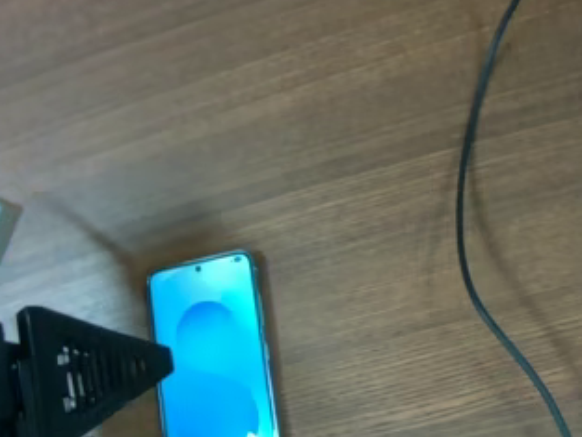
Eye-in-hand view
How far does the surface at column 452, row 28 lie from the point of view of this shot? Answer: 14.5in
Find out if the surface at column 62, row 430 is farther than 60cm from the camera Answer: No
